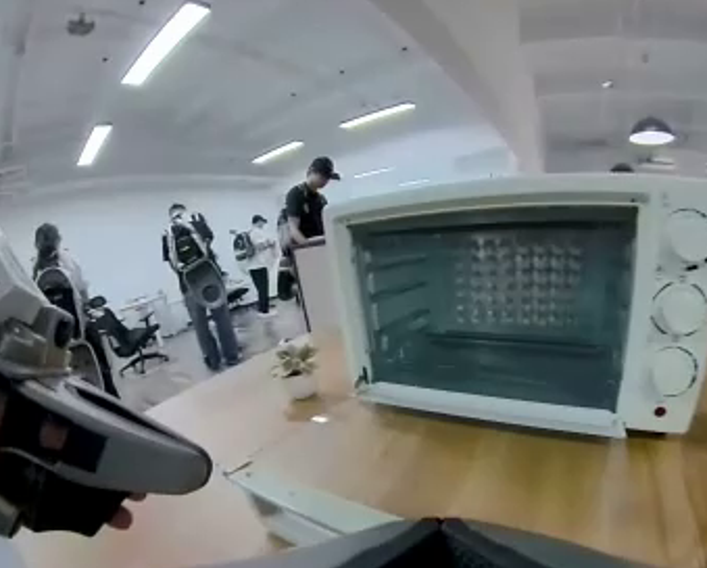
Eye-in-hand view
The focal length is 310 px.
Depth of the spot at pixel (549, 353) from the viewer? [cm]
~29.6 centimeters
What's the z-distance of the spot at pixel (251, 427) from the camera? [cm]
~42.4 centimeters
Which is closest to the camera between the spot at pixel (607, 178) and the spot at pixel (366, 435)?
the spot at pixel (607, 178)
Distance of the spot at pixel (701, 435) from the lens? [cm]
~17.8 centimeters
